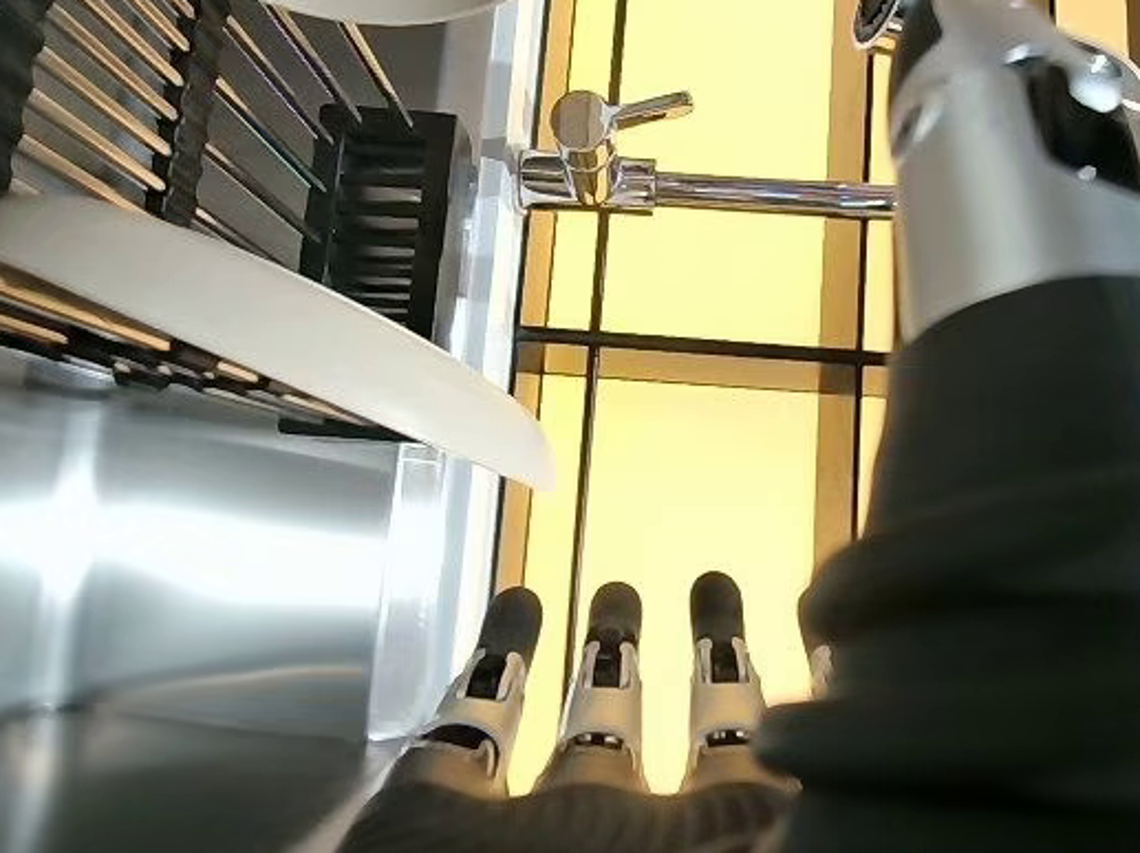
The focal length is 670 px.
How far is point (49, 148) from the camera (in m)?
0.23
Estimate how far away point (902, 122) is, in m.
0.07
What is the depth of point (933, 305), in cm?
6.4
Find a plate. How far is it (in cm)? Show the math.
Location: (184, 283)
Edges: (248, 366), (287, 272)
Span in pixels = sqrt((287 - 248)^2 + (366 - 272)^2) = 102 px
Actual span ≈ 2.6 cm
Depth = focal length * actual span / span in pixels = 670 * 2.6 / 102 = 17.1 cm
